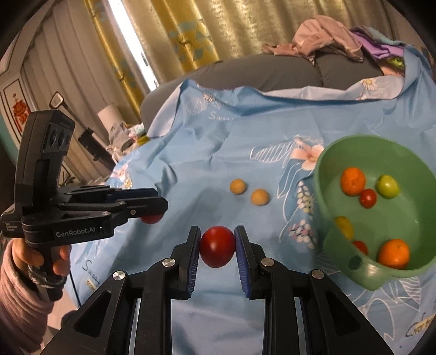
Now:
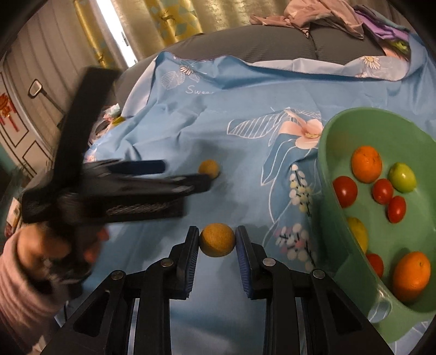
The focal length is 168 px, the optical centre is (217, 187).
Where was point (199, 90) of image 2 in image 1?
[220, 116]
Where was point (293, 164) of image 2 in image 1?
[300, 181]
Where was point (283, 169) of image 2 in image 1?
[293, 185]
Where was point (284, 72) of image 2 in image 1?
[294, 100]
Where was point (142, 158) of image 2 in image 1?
[177, 176]
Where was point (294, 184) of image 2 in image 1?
[300, 195]
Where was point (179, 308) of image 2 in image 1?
[219, 288]
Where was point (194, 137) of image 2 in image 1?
[224, 160]
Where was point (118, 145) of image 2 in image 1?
[150, 163]
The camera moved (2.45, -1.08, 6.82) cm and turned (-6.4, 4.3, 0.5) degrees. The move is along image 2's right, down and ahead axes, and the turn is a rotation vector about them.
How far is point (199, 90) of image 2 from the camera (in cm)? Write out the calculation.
In image 1: (220, 116)
Lens distortion: too large to triangulate
Depth by eye ≈ 45.8 cm
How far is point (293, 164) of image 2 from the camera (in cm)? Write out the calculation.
In image 1: (300, 181)
Lens distortion: too large to triangulate
Depth by eye ≈ 15.2 cm
